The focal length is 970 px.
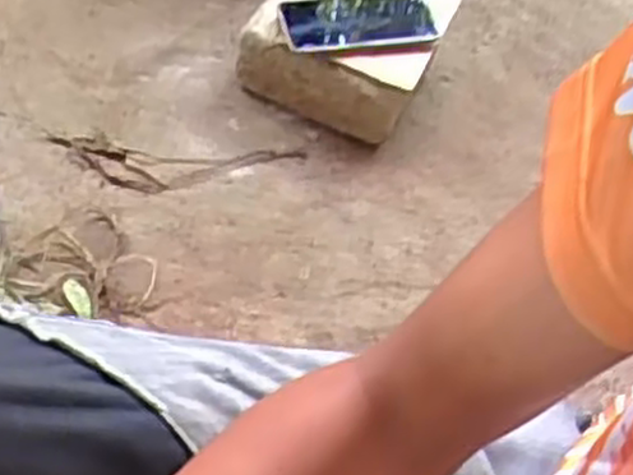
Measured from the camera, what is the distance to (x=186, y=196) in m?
1.01

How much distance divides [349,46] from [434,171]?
0.17 meters

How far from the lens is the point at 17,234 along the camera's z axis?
37.24 inches

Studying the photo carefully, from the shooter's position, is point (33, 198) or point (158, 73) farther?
point (158, 73)

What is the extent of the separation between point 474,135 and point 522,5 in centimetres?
21.9

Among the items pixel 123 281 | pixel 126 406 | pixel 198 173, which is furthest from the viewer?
pixel 198 173

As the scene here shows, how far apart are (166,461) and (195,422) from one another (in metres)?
0.03

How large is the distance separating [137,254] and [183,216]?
68 millimetres

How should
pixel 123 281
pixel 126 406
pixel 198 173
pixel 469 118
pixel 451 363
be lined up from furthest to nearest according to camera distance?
pixel 469 118, pixel 198 173, pixel 123 281, pixel 126 406, pixel 451 363

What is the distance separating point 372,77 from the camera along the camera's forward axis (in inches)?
41.01

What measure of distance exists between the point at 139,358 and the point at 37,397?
0.180 ft

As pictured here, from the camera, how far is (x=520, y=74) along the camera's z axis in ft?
3.91

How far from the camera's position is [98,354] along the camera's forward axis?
449mm

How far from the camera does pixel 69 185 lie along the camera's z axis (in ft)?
3.24

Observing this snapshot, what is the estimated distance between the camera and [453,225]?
103.8 centimetres

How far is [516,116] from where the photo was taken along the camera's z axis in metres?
1.16

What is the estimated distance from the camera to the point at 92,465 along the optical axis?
1.383ft

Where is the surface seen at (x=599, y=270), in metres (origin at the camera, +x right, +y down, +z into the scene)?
(0.091, 0.011, 0.328)

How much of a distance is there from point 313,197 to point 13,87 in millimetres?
353

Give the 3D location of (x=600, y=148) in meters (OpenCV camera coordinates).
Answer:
(0.091, -0.028, 0.328)

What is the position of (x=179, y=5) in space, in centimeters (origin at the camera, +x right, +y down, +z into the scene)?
(-16.6, -27.8, 118.5)

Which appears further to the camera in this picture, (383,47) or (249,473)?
(383,47)

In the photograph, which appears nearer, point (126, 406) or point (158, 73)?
point (126, 406)
